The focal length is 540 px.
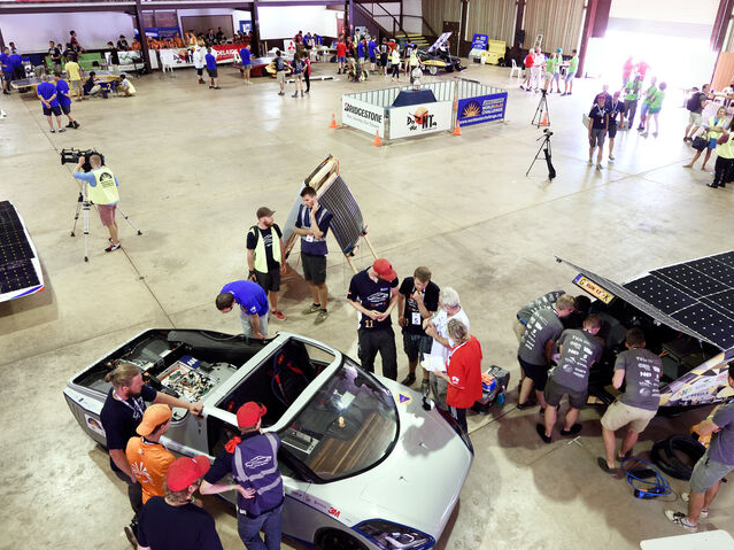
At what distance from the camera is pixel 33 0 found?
77.4 ft

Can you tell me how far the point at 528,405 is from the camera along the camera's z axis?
614 cm

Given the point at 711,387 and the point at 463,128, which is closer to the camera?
the point at 711,387

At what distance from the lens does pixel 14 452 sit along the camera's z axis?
223 inches

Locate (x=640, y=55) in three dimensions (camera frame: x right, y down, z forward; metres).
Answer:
(12.96, -10.39, 25.26)

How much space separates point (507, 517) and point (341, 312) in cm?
388

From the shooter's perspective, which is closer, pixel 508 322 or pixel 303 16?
pixel 508 322

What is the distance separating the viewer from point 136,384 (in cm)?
441

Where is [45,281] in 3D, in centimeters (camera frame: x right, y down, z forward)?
(-516, 11, 879)

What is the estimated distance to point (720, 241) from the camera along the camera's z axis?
10074 millimetres

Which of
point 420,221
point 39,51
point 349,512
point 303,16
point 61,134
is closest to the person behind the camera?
point 349,512

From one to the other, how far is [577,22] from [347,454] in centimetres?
2799

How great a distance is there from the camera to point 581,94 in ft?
75.8

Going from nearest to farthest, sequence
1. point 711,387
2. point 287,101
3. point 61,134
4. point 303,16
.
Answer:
point 711,387 < point 61,134 < point 287,101 < point 303,16

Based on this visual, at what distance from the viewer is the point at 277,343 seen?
505 cm

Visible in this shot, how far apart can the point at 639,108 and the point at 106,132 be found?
61.4ft

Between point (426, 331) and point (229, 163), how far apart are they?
1028cm

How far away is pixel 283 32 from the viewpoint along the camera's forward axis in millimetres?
32769

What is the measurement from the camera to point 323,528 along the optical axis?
4.25 meters

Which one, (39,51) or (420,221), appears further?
(39,51)

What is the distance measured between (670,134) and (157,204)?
1560 centimetres

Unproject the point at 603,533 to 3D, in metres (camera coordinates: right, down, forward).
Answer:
(2.11, 2.30, 4.76)

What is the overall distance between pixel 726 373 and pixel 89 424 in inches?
250
